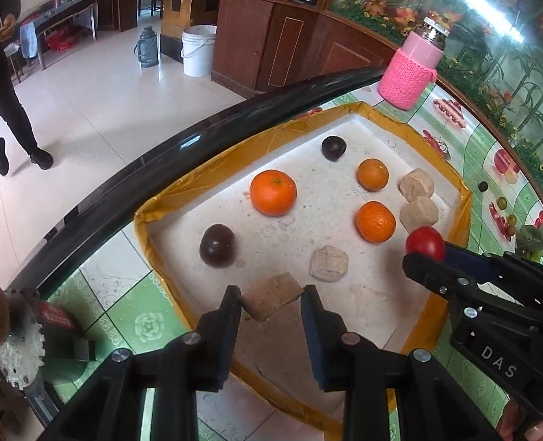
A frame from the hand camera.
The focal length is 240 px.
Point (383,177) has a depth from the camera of 210 millimetres.
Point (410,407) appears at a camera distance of 45 millimetres.
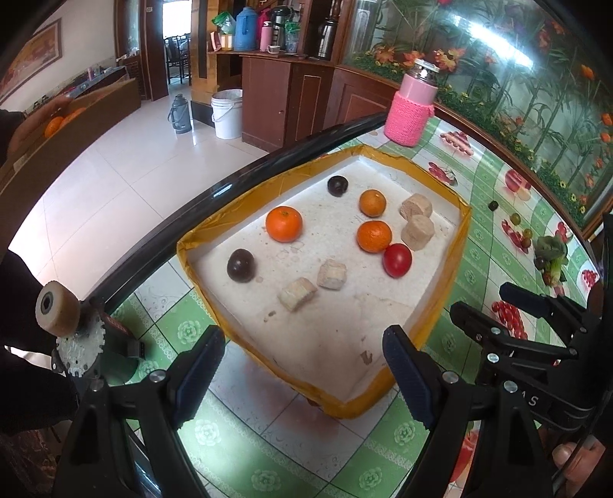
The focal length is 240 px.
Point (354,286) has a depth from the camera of 211 millimetres.
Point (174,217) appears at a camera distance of 234 millimetres.
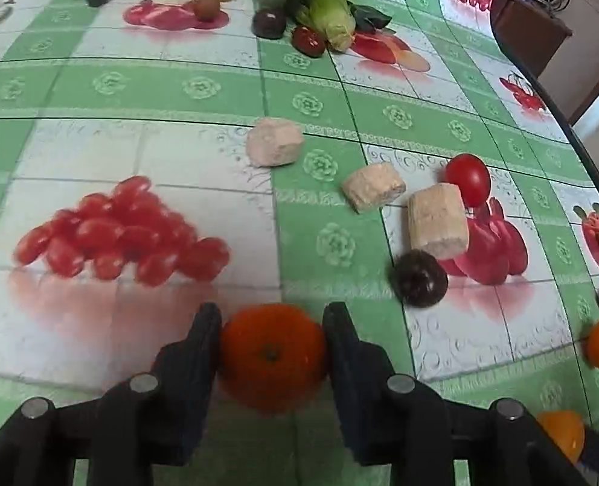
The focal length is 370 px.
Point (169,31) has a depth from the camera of 230 millimetres.
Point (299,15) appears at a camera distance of 259 millimetres.
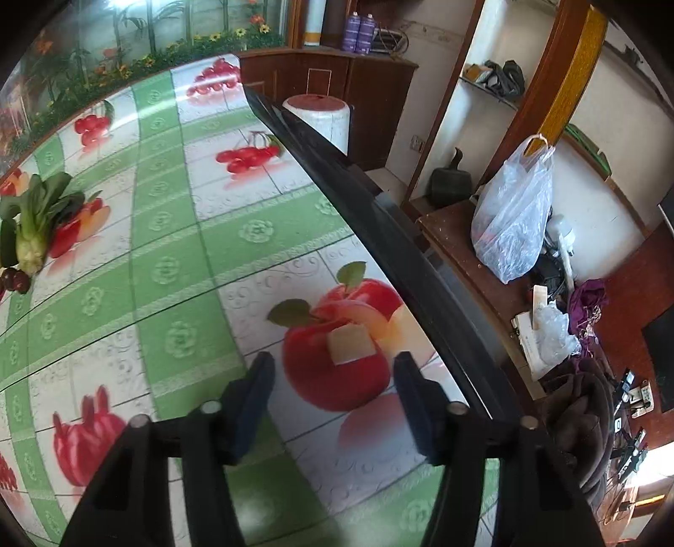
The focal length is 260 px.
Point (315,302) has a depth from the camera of 145 millimetres.
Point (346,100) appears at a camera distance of 934 millimetres.
